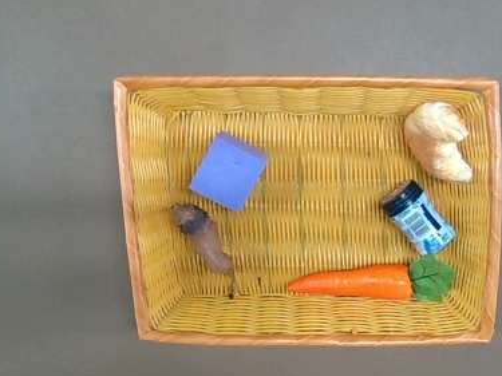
The width of the purple block is 59 millimeters.
The width across the yellow basket works out to 394 millimeters.
The purple block lies at roughly 535 millimeters from the camera.
